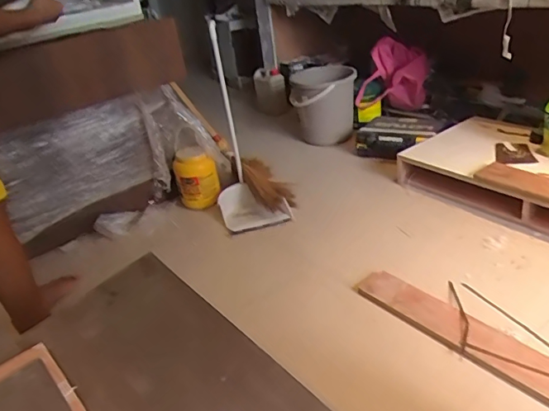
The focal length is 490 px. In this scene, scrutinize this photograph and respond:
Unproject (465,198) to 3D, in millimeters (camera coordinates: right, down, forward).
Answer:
(645, -24, 1647)

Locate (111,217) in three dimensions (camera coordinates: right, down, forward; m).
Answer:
(-0.590, 0.043, 1.766)

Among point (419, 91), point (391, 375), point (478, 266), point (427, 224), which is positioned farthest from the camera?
point (419, 91)

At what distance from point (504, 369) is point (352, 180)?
133.6 cm

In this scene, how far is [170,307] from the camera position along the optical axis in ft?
2.742

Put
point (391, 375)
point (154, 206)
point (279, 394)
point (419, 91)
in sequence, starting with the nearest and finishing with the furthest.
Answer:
point (279, 394) < point (391, 375) < point (154, 206) < point (419, 91)

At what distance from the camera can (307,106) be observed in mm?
2182

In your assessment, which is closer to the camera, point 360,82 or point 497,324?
point 497,324

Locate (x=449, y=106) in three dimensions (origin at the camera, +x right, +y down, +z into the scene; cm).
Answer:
(76.0, -43.3, 212.4)

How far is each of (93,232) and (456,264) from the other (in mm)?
1221

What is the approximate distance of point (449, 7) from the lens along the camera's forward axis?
174.5 cm

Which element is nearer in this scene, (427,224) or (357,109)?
(427,224)

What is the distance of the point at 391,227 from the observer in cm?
162.6

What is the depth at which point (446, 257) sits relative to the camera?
1426 mm

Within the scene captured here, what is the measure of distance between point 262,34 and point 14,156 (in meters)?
1.451

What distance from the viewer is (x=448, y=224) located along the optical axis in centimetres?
156.4

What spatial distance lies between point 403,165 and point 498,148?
32.7 centimetres

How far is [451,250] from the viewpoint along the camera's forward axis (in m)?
1.454

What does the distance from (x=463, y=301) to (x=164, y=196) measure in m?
1.144

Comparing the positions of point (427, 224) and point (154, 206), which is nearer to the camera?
point (427, 224)

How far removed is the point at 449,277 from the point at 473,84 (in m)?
1.198

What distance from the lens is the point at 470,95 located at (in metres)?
2.196

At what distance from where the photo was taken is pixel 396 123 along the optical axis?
2.025m
